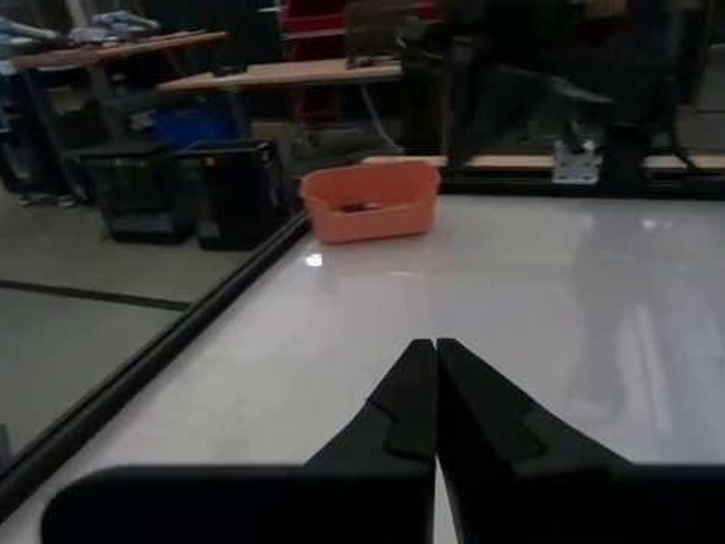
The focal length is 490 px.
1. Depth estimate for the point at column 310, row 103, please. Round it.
approximately 368 centimeters
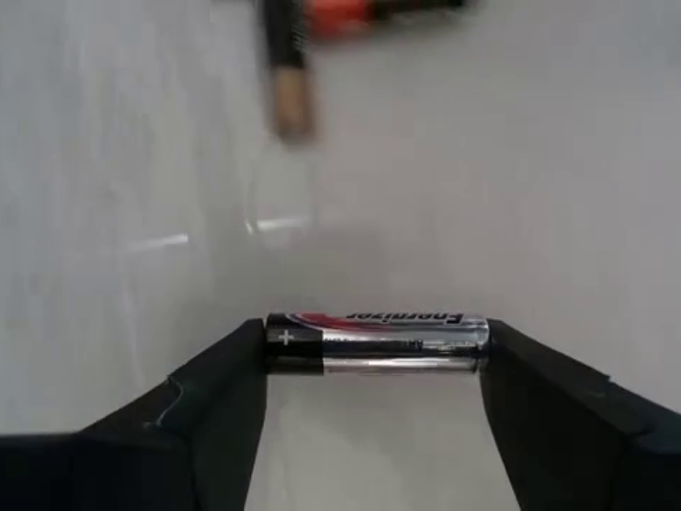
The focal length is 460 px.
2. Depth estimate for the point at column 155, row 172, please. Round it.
approximately 14 centimeters
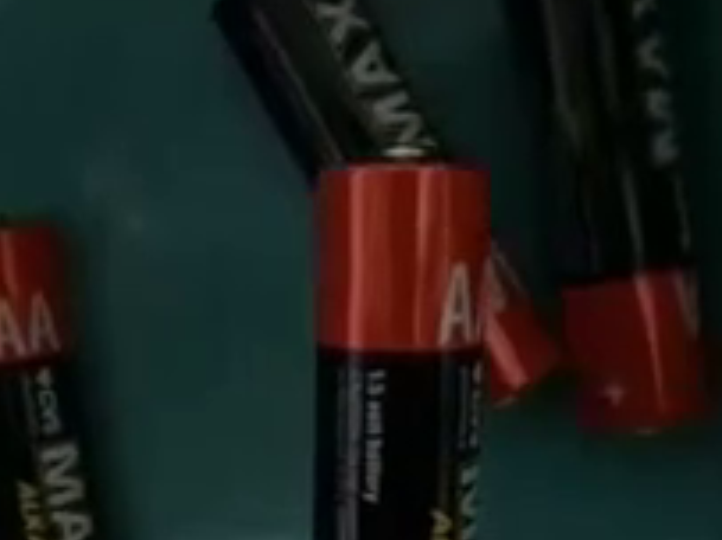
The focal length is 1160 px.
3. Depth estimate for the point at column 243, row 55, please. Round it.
approximately 12 centimeters
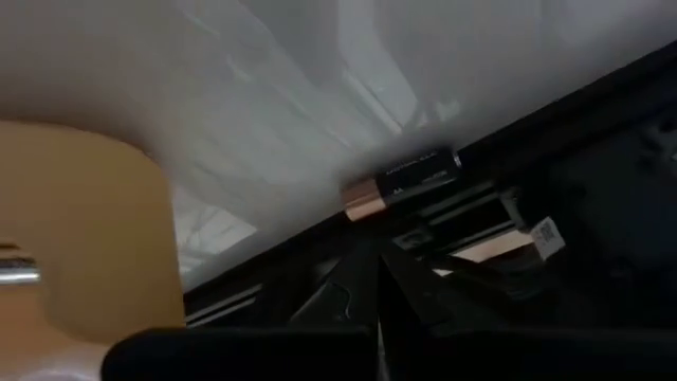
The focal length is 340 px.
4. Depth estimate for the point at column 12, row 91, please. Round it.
approximately 8 centimeters
